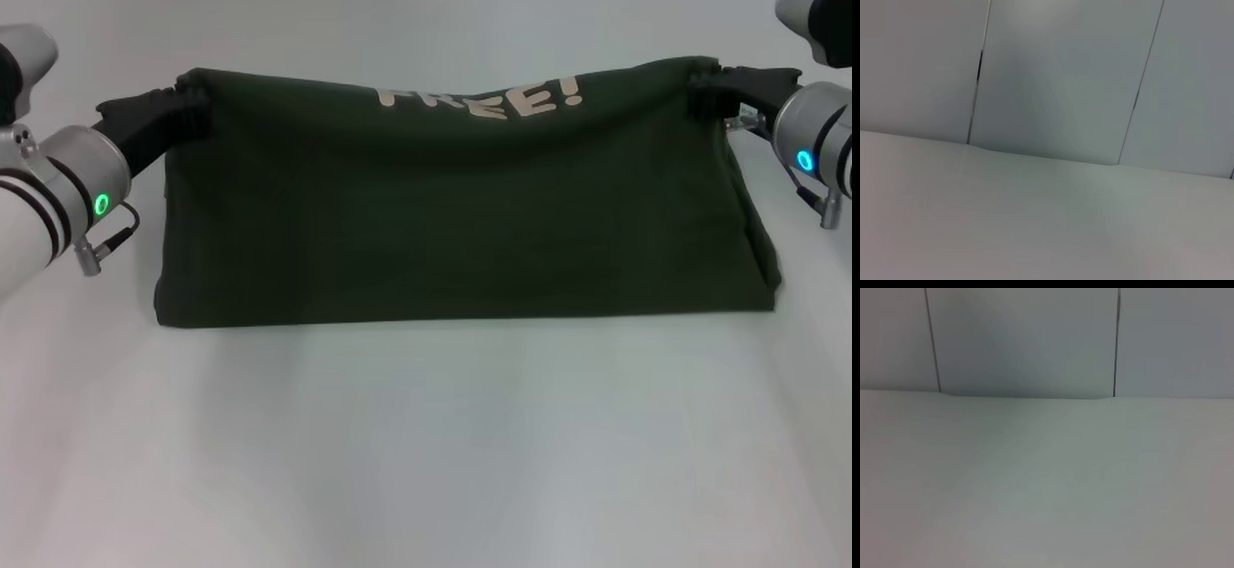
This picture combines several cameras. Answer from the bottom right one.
What distance is the spot at (1139,354) from the camera at (centimeters)? Return JSON.
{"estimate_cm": 79}
dist the spot at (1059,304) to the spot at (1139,354) (centimeters)? Return JSON.
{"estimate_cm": 19}
Compute the norm of the vector from the spot at (963,399) to the spot at (899,553). (in centimeters) Return JSON.
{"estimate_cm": 51}
Kindly provide the distance between the spot at (1153,311) and the spot at (932,384). (in centimeters) Return JSON.
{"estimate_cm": 50}
what is distance of the spot at (899,553) to the camera
(in centimeters) Return JSON.
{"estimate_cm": 40}
Looking at this photo, what's the depth of the spot at (1059,304) (centimeters)? Return JSON.
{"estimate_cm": 78}
As seen in the photo, which lies farther from the camera: the spot at (932,384) or the spot at (1153,311)? Return JSON.
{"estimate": "spot at (932,384)"}
